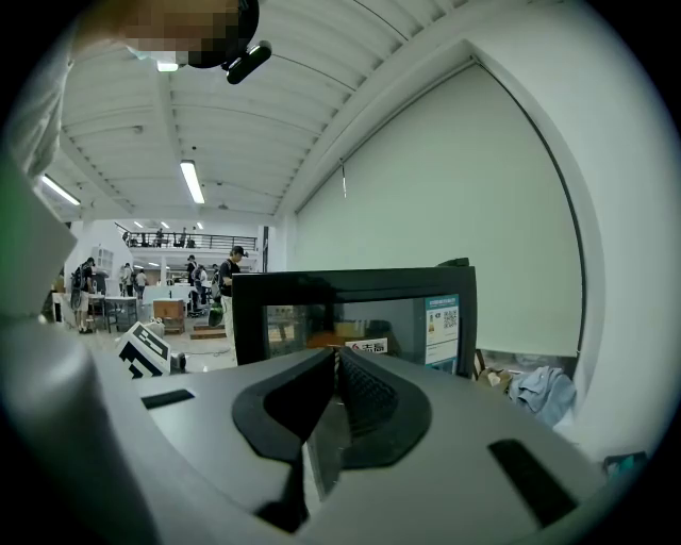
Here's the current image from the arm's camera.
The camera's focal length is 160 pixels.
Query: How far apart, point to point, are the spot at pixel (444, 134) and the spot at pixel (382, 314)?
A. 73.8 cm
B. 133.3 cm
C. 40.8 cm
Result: B. 133.3 cm
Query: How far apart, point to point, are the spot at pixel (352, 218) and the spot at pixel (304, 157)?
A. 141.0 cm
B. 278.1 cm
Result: A. 141.0 cm
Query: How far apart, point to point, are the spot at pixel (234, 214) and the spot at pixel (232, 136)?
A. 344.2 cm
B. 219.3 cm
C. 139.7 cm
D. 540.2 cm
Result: B. 219.3 cm
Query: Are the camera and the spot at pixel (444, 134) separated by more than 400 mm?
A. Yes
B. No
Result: A. Yes
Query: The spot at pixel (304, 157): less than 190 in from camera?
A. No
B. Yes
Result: B. Yes
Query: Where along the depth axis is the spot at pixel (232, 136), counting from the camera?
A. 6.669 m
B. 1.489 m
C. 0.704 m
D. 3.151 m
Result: B. 1.489 m
